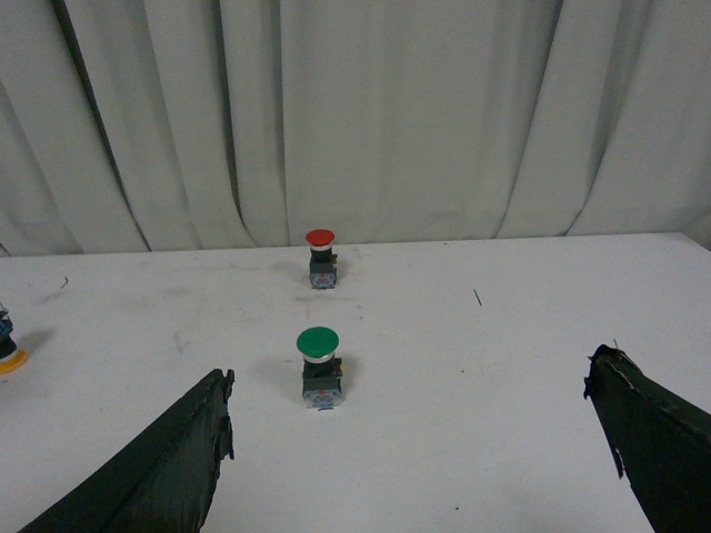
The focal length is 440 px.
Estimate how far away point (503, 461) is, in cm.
37.5
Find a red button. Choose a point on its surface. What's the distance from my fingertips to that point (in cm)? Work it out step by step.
Where the fingertips would meet: at (391, 371), depth ≈ 10.0 cm
Red button: at (319, 238), depth ≈ 58.4 cm
Ahead = object depth - fingertip depth = 58.4 - 10.0 = 48.4 cm
Right of the fingertips ≈ -5.7 cm
Down from the fingertips ≈ -6.7 cm
Straight-line distance = √(ahead² + right² + down²) = √(48.4² + (-5.7)² + (-6.7)²) = 49.2 cm
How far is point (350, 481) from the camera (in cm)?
36.3
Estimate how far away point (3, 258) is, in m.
0.709
